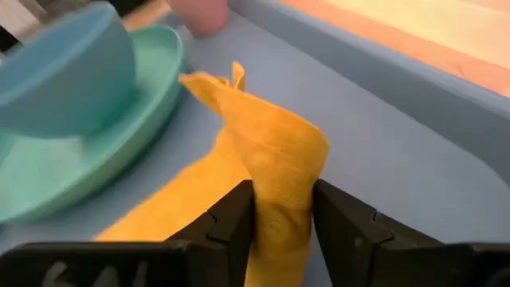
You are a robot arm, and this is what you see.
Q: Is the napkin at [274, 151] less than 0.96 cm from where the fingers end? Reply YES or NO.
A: NO
